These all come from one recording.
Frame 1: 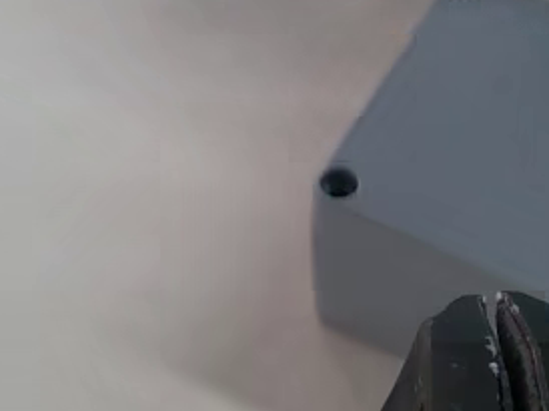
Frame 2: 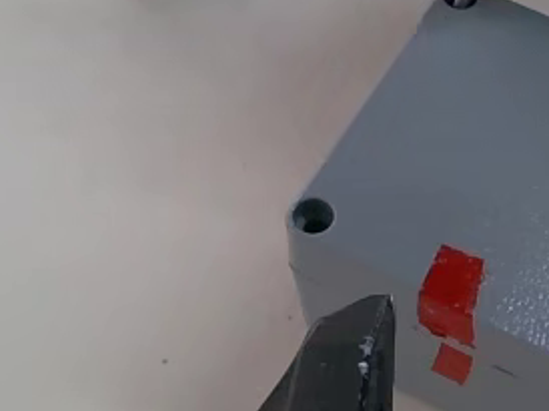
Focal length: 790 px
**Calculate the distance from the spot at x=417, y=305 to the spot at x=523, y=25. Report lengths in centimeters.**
~6.4 cm.

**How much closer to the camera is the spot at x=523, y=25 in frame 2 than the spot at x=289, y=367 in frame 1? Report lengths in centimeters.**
3.7 cm.

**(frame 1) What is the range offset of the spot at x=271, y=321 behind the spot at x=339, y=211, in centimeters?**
~5.0 cm.

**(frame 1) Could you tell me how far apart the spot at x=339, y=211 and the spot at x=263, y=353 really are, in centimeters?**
~5.9 cm.

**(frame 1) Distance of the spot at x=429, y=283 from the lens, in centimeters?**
~15.7 cm.

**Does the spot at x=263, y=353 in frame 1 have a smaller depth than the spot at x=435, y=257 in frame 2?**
No.

